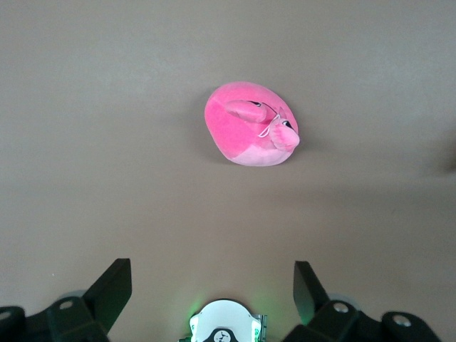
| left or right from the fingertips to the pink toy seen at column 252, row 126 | right |
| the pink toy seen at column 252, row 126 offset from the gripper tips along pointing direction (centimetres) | 29 |
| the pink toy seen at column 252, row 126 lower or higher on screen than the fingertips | higher |
